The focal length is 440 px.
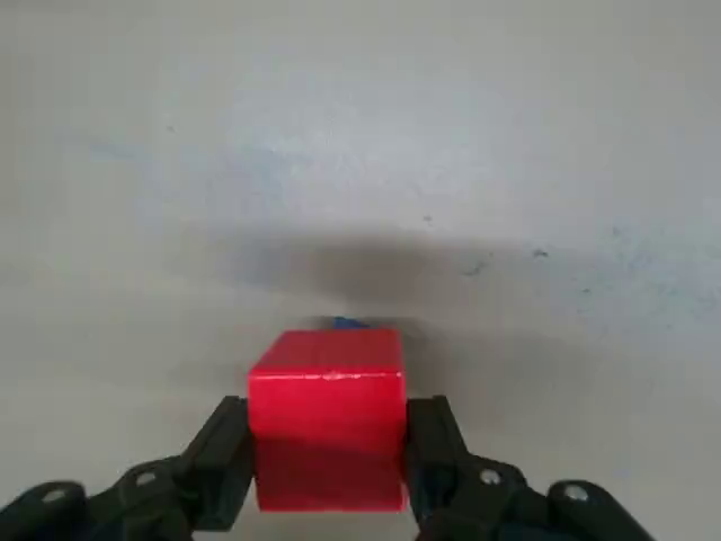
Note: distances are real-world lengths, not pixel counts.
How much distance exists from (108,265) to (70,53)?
11.0cm

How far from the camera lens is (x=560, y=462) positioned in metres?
0.244

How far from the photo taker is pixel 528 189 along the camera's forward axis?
0.223 meters

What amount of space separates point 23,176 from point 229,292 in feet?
0.414

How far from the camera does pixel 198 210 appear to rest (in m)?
0.231

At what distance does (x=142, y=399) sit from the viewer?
0.815ft

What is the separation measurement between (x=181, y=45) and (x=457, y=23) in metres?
0.138

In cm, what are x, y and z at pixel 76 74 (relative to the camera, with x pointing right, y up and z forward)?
(-14.8, 10.3, 22.3)

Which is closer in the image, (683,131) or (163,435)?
(683,131)

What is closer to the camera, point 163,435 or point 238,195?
point 238,195

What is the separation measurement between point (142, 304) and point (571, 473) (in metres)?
0.259

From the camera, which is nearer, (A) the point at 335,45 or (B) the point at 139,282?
(A) the point at 335,45

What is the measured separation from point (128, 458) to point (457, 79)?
27.9 cm

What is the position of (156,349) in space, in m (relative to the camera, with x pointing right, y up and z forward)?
(-0.117, -0.042, 0.243)

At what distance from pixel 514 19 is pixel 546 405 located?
0.201 m

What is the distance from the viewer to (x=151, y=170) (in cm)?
22.8

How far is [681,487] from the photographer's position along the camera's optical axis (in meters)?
0.244

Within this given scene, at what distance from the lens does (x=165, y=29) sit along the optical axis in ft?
0.714

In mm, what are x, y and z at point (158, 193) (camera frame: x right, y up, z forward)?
(-109, 43, 230)

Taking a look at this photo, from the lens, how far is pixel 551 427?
9.50 inches

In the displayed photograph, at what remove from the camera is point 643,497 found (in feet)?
0.806
